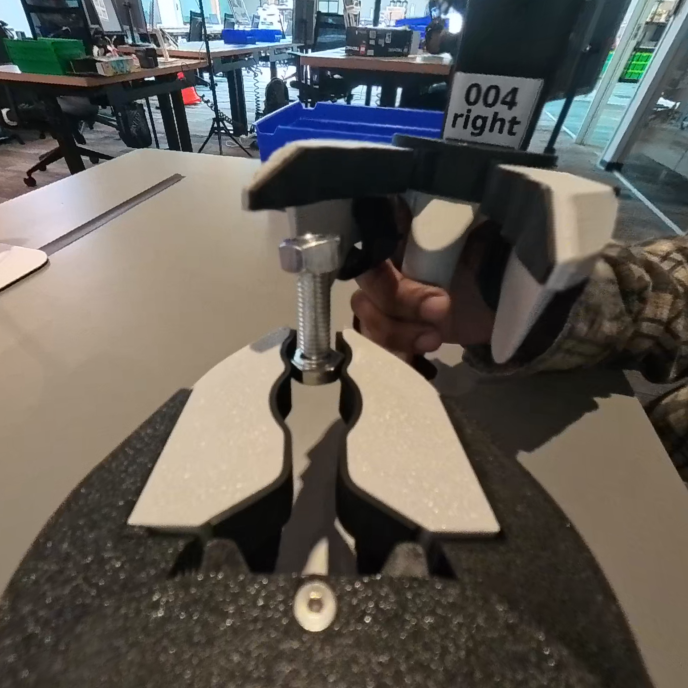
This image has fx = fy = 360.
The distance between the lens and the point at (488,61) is 0.171 meters.
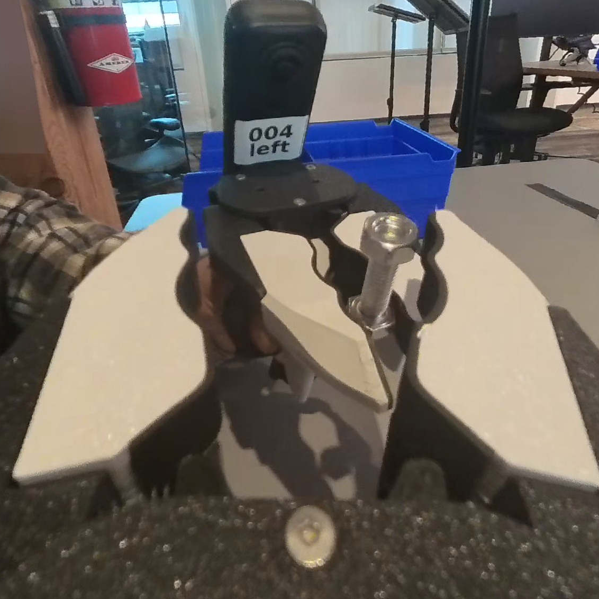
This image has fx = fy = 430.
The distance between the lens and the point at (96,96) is 0.632 meters.
